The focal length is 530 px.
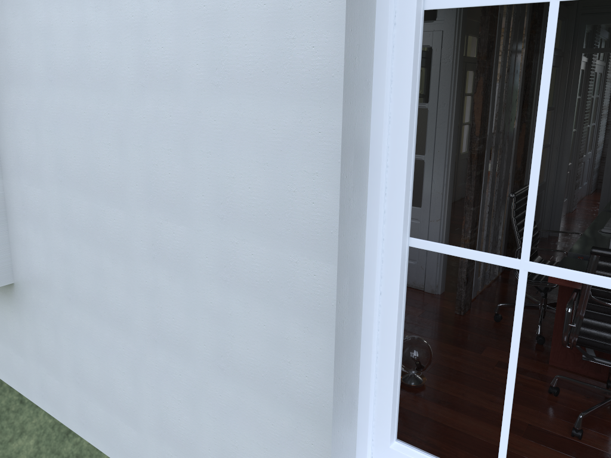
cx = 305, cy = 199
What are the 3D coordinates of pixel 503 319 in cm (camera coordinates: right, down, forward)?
(153, 93, 409)

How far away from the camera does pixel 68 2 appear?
2128mm

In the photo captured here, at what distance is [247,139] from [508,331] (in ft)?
9.92

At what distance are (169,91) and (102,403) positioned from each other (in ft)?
5.16

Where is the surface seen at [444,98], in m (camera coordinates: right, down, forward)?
(1.11, -0.80, 4.21)

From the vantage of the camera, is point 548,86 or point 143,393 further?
point 143,393

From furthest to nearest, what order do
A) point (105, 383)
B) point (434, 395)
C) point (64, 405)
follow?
point (434, 395) > point (64, 405) > point (105, 383)

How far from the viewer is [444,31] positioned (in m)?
4.12

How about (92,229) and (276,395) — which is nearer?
(276,395)

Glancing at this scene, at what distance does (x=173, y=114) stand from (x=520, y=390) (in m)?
2.61

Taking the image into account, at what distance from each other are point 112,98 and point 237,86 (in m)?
0.67

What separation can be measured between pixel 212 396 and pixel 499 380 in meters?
2.02

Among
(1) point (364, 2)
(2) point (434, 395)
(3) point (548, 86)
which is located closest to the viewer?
(3) point (548, 86)

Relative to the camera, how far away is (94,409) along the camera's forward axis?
101 inches

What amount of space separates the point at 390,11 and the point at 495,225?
3.85m

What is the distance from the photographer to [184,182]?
1.89m

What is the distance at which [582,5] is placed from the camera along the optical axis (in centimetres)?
580

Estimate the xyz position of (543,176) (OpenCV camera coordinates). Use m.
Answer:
(2.71, -0.26, 6.01)

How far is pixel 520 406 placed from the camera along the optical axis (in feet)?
9.83

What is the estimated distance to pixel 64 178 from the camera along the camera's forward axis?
2371mm

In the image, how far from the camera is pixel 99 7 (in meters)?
2.01

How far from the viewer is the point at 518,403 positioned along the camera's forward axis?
302 centimetres

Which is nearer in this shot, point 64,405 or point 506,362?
point 64,405
